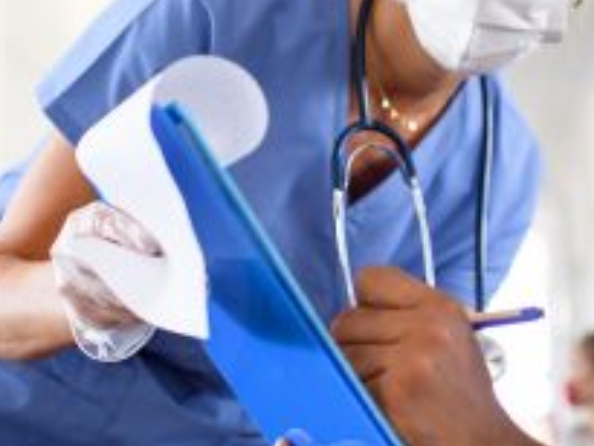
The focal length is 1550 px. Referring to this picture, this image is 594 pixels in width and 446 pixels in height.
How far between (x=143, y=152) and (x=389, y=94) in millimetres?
834

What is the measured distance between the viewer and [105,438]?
131 cm

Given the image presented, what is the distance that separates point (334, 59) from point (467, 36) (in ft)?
0.38

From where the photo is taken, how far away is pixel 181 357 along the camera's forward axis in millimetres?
1300

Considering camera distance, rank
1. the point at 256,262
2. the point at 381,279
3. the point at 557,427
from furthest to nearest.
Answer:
1. the point at 557,427
2. the point at 381,279
3. the point at 256,262

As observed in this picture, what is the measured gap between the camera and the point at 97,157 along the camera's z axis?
0.62m

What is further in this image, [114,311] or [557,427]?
[557,427]

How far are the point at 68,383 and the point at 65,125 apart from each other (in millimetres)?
223

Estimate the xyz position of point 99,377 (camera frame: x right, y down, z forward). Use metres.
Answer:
(-0.16, 0.13, 1.30)

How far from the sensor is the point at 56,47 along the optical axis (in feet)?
17.1

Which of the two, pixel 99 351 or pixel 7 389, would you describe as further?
pixel 7 389

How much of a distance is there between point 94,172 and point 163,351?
0.67 meters

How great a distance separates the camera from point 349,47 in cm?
133

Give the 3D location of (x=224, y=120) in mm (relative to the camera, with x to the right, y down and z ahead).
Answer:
(-31, -45, 687)

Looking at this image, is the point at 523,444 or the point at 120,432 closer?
the point at 523,444

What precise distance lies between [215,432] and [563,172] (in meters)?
10.8

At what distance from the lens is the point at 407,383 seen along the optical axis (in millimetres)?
616

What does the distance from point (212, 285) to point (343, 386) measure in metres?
0.07

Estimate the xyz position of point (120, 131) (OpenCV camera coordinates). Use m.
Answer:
(-0.06, -0.03, 0.59)

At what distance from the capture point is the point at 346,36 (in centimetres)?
132

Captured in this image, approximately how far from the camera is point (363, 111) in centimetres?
131

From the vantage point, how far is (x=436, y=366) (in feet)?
2.03

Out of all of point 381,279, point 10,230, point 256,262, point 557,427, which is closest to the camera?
point 256,262
